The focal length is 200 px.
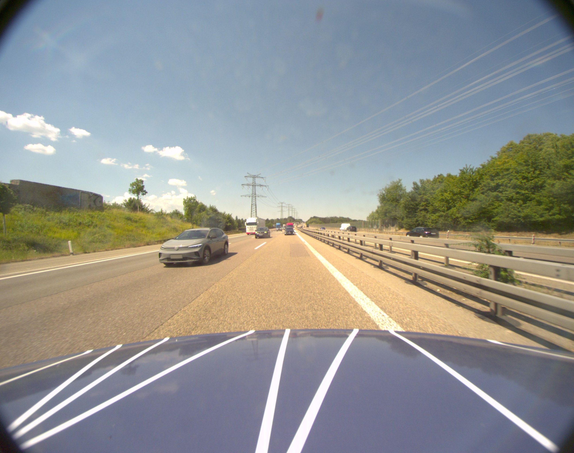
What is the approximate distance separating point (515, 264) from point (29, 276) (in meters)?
16.5

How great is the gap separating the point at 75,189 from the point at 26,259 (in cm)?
1559

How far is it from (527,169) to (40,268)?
47.7m

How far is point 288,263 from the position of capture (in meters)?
9.07

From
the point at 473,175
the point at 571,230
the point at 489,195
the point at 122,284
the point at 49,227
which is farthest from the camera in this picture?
the point at 473,175

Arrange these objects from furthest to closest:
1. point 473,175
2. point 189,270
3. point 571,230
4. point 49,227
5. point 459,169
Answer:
point 459,169
point 473,175
point 571,230
point 49,227
point 189,270

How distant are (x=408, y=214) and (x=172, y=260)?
50.2 m

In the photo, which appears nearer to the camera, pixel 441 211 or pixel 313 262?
pixel 313 262

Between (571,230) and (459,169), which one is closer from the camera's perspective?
(571,230)

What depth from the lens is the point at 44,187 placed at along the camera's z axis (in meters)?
20.6

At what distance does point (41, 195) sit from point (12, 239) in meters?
9.01

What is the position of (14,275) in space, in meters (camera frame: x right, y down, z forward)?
(-11.17, 1.93, 8.24)

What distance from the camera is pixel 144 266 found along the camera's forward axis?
9.40 metres

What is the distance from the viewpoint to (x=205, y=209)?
5743cm

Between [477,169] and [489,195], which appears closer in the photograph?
[489,195]

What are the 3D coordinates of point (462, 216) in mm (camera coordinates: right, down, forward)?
(29460, -2070, 34066)

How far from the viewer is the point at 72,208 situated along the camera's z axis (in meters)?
22.2

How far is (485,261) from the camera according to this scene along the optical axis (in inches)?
206

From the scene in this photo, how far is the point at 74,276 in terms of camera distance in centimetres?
776

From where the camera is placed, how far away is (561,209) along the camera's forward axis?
22.2 meters

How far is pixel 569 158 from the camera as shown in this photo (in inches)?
906

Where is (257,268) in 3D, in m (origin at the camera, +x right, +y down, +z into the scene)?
(-1.24, 1.63, 8.18)

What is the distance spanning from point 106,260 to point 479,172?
49.7 m
